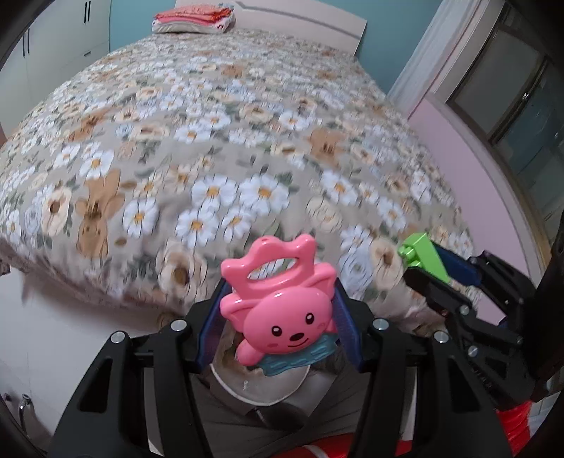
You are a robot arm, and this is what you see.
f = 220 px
**Estimate how far from the lens the spot at (384, 207) is. Measure in cm. Just the number.**
40.8

**Estimate how far from the lens the spot at (442, 212) is. Measure in cm. Just the number.**
49.7

**Estimate how far from the lens the spot at (391, 149) is. Measure in cm. Just the number.**
57.6

